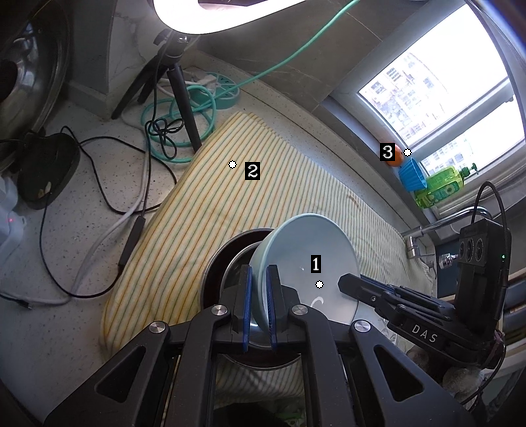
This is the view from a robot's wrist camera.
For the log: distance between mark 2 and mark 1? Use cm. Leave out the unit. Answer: 21.4
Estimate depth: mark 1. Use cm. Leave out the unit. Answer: 17.2
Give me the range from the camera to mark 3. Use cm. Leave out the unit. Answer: 54.0
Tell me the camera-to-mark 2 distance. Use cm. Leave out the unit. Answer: 30.0
